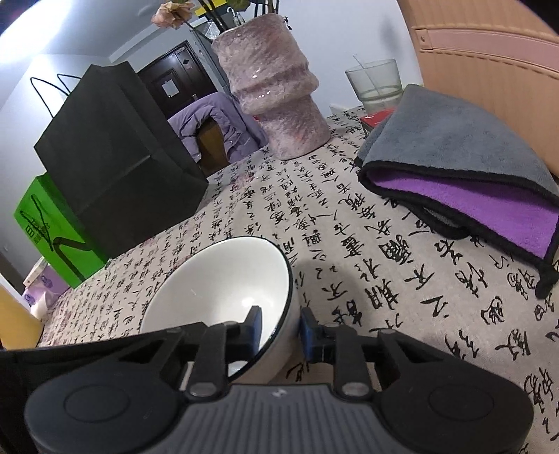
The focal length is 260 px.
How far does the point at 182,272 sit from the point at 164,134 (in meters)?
0.353

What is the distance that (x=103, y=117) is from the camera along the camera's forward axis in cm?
30.5

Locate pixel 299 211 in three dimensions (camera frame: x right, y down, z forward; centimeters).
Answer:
(2.1, -4.6, 28.7)

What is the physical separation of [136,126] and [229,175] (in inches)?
8.70

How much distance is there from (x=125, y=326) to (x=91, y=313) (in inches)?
6.62

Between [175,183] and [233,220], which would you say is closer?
[233,220]

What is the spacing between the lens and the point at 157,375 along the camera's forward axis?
0.059 metres

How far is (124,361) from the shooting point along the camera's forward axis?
6.1cm

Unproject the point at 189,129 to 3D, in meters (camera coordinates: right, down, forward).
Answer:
(-0.383, -0.521, 0.964)

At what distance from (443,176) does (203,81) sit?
4806 millimetres

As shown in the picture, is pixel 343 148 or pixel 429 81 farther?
pixel 343 148

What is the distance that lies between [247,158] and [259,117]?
15.1 cm

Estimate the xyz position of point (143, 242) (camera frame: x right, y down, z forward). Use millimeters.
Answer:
(-274, -20, 470)

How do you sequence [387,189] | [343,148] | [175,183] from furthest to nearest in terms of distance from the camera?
1. [175,183]
2. [343,148]
3. [387,189]

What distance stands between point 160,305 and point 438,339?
0.606 ft

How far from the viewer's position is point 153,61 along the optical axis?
3214 mm

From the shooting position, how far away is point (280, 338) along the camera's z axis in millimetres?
112

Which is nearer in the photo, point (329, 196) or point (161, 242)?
point (329, 196)

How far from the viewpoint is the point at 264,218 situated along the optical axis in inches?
12.52

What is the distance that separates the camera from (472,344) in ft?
0.374

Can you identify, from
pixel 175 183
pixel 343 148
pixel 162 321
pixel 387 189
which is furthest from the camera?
pixel 175 183

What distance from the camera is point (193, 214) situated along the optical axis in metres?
0.438

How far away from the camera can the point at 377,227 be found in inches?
8.63
